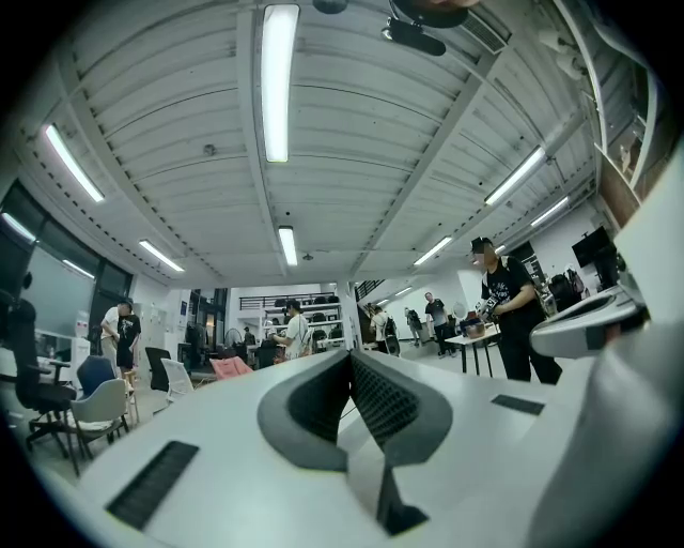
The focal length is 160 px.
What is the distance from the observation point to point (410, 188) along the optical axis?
1.981 m

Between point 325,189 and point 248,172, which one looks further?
point 325,189

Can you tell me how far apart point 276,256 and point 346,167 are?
2.390 metres

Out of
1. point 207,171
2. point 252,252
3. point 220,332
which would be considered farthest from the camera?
point 220,332

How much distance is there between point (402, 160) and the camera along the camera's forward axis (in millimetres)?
1705

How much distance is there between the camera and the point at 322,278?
4.476m

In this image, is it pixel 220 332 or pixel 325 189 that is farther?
pixel 220 332

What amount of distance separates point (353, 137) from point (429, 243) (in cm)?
320.9

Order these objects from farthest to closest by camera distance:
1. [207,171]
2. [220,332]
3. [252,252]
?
[220,332] > [252,252] > [207,171]

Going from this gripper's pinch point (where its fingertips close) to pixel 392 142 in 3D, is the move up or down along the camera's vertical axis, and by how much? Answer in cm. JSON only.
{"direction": "up", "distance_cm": 150.4}

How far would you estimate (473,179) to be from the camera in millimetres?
1981

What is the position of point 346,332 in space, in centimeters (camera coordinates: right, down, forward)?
(1.3, 151.0, 394.2)

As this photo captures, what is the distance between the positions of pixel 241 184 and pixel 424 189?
8.433 feet

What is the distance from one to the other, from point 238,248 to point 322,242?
1688 millimetres

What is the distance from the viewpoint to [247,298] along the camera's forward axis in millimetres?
4600

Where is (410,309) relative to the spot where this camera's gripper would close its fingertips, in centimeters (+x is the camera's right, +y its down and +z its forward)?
(234.9, 130.9, 549.1)

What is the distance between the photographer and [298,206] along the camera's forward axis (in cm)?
219.5

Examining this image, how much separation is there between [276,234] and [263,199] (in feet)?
2.713

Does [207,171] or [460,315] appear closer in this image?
[207,171]

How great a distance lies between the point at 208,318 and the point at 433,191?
6969 millimetres

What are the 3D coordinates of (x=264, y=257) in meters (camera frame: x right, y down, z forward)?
(-1.782, -0.331, 3.303)

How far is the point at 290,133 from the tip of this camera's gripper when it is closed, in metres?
1.913

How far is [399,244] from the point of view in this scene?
366.1 cm

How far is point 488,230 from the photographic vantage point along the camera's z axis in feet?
11.192

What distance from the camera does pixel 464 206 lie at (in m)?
2.581

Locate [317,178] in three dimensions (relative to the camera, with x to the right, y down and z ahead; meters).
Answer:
(-0.351, -1.171, 1.827)

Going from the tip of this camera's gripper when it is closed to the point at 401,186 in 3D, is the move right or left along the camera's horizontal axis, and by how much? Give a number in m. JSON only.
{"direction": "right", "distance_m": 0.786}
